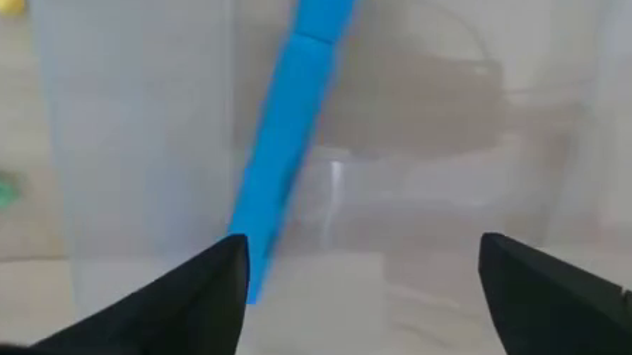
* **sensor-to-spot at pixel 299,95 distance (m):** 0.13
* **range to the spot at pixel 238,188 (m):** 0.17
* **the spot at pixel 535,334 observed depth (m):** 0.08
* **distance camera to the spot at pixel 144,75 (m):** 0.15
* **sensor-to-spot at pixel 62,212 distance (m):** 0.17
